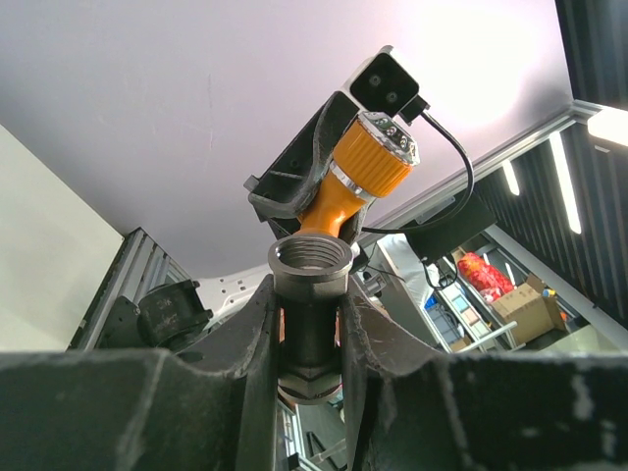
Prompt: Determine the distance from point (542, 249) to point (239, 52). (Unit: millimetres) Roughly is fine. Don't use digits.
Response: four thousand six hundred ninety-three millimetres

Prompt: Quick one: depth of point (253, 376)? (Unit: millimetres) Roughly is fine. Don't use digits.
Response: seventy-two millimetres

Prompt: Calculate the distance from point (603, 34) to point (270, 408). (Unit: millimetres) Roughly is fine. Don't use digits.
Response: three thousand one hundred thirty-five millimetres

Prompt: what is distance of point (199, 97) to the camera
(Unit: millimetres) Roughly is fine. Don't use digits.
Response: six hundred eighty-eight millimetres

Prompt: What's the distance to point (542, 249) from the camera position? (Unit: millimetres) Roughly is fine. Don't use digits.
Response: four thousand four hundred twenty-five millimetres

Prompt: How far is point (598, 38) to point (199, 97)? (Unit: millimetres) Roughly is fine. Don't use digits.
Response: two thousand seven hundred eighty-six millimetres

